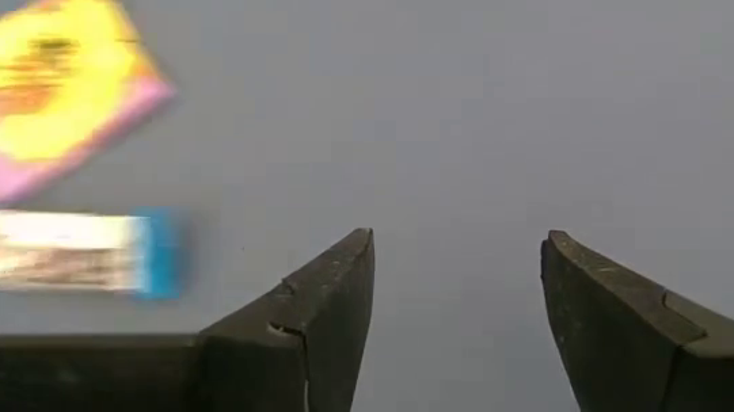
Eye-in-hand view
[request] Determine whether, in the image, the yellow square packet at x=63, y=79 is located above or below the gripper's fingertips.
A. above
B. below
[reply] A. above
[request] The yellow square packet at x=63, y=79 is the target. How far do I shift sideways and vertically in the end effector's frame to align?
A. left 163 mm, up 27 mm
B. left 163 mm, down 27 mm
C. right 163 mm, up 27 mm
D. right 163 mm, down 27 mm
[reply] A. left 163 mm, up 27 mm
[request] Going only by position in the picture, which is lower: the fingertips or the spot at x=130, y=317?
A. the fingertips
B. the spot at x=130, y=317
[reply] B. the spot at x=130, y=317
